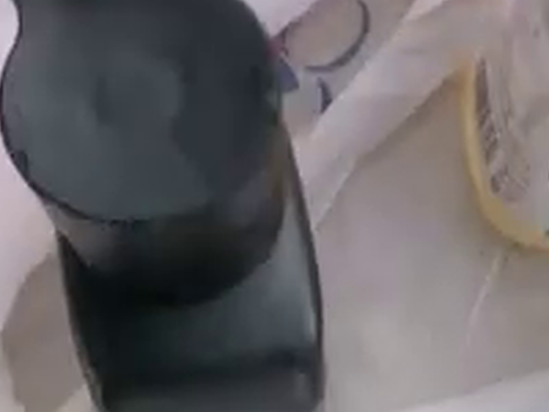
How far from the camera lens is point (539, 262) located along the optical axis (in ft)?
0.72

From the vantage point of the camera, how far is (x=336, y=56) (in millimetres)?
220

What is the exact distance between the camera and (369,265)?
0.22 m

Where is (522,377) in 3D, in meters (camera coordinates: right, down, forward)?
(0.054, 0.038, 0.211)

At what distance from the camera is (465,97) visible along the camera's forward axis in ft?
0.73

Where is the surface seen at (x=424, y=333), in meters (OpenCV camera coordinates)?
(0.033, 0.029, 0.213)

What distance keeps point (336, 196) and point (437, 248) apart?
2.7 cm

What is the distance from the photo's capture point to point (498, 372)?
0.21 metres

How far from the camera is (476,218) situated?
0.22 m

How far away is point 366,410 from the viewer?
205 mm

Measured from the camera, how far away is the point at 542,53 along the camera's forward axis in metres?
0.17

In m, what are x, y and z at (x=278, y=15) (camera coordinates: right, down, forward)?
(0.000, -0.043, 0.204)

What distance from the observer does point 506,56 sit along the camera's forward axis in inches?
7.39
